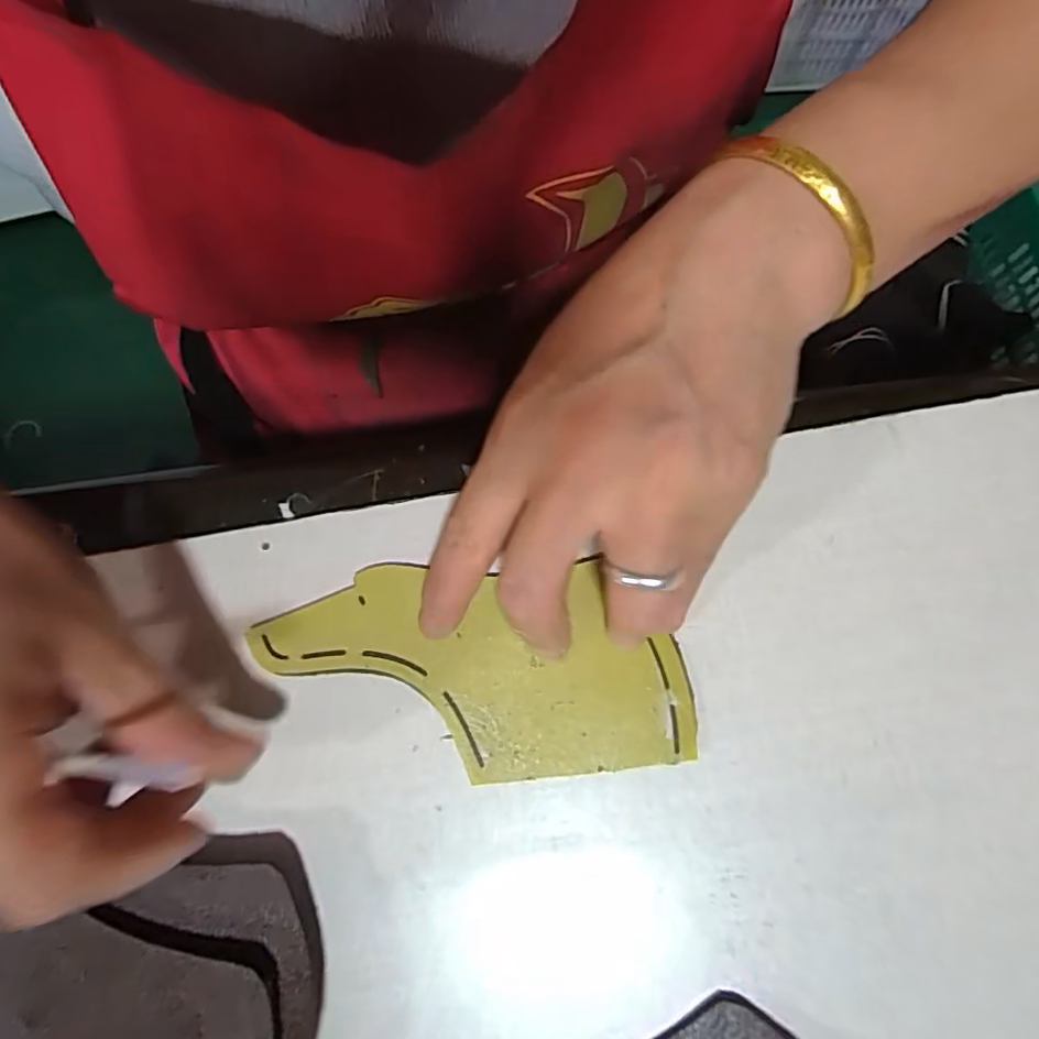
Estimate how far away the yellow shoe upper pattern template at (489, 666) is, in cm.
22.9
